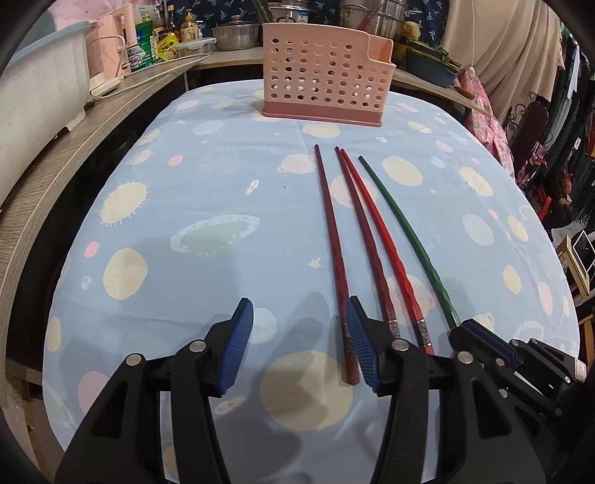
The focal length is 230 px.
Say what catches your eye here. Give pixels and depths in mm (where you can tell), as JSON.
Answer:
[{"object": "white tub", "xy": [33, 86]}, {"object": "blue patterned tablecloth", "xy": [208, 194], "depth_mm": 197}, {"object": "wooden counter", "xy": [74, 141]}, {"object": "pink perforated utensil holder", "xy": [325, 76], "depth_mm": 245}, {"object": "dark red chopsticks", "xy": [333, 237], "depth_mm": 175}]

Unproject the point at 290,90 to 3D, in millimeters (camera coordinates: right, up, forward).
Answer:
(-11, 207, 266)

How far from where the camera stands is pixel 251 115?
29.7 cm

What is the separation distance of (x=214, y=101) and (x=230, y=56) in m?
0.36

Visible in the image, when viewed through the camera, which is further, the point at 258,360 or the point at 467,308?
the point at 467,308

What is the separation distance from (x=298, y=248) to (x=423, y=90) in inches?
32.33

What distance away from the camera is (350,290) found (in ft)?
0.50

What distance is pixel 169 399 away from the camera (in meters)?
0.10

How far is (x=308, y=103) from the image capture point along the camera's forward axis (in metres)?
0.28

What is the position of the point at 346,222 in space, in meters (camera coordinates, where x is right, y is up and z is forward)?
(0.040, 0.015, 0.187)

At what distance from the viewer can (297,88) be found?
263 millimetres

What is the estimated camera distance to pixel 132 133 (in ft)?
1.22

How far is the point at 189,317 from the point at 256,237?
7.8cm

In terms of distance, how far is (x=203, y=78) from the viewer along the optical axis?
1.795ft

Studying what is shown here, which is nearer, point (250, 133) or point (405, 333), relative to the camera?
point (405, 333)

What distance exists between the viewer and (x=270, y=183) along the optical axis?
0.688 ft

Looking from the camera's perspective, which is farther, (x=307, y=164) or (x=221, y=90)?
(x=221, y=90)

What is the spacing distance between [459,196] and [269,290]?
0.25 meters
